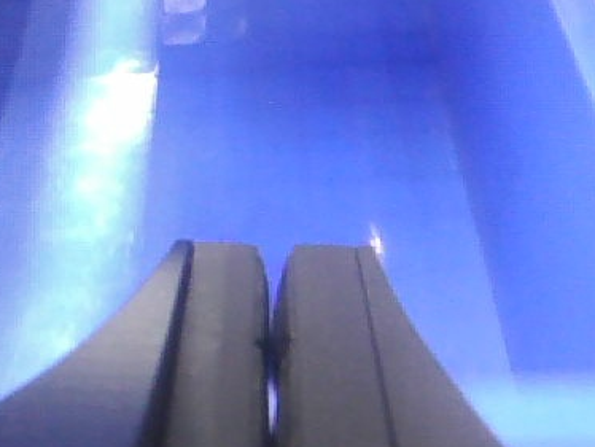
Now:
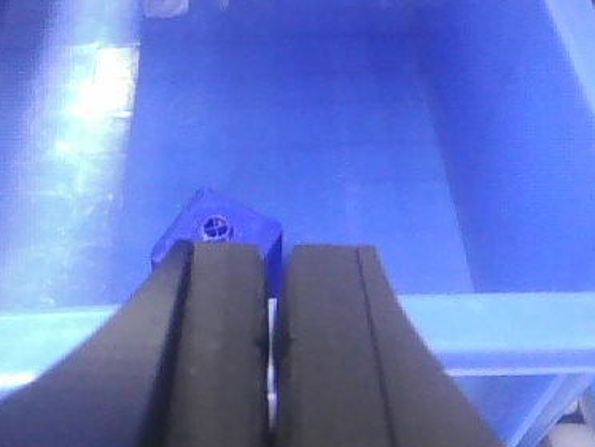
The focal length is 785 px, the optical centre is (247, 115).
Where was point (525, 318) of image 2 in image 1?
[559, 406]
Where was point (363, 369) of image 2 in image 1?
on the gripper
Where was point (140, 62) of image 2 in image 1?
[159, 94]
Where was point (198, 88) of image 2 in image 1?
[217, 119]
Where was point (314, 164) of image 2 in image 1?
[336, 198]
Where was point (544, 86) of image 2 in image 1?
[573, 136]
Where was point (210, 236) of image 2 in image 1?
hidden
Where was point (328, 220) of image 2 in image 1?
hidden
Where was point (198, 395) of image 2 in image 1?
on the gripper
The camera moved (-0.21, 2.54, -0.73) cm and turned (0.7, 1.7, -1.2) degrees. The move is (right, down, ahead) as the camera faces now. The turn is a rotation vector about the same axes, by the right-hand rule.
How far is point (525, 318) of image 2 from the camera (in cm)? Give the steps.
Match in image 1: (559, 406)
Lens distortion: small
Without the rotation = (559, 406) rotated by (-0.7, -1.7, 1.2) degrees = (528, 420)
Disparity in y = 420 - 318 = 102 px
Pixels from centre = 420 - 115 = 305 px
Depth = (focal length * move down - pixels from centre * move ahead) / disparity = (785 * 2.54 - 305 * (-0.73)) / 102 = (1993.9 - (-222.65)) / 102 = 2216.55 / 102 = 21.7 cm
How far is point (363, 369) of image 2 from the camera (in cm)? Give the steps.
Match in image 1: it moves with the camera, so can't triangulate
Depth: about 8.8 cm
